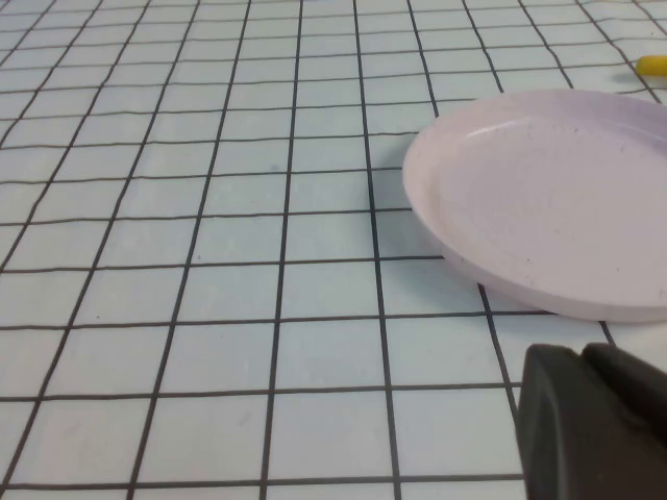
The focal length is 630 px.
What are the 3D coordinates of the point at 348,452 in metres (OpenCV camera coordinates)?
(0.007, 0.073, 0.239)

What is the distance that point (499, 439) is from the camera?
0.239 m

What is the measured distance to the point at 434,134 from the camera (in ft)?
1.212

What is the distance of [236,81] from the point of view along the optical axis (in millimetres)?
472

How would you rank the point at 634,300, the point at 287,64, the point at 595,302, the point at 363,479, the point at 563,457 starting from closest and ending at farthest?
the point at 563,457 < the point at 363,479 < the point at 595,302 < the point at 634,300 < the point at 287,64

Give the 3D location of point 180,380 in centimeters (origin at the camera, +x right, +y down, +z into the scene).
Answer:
(-6.3, 5.2, 26.8)

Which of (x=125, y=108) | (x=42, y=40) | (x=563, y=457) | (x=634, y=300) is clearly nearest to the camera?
(x=563, y=457)

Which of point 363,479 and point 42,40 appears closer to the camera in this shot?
point 363,479

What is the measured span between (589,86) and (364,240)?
22.3 centimetres

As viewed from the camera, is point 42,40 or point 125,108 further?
point 42,40

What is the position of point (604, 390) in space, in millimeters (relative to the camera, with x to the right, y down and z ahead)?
(40, 19, 92)

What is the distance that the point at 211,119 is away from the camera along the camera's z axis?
0.431 meters

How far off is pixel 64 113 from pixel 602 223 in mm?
360

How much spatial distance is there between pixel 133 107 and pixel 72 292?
7.28 inches

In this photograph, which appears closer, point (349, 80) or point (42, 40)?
point (349, 80)

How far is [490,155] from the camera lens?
0.375 meters

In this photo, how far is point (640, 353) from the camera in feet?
0.866

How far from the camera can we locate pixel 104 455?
244mm

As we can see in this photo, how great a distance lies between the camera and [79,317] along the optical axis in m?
0.300

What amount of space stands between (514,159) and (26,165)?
301mm

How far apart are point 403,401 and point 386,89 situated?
267mm

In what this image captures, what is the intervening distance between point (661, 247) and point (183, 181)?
261 millimetres

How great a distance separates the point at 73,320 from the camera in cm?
29.8
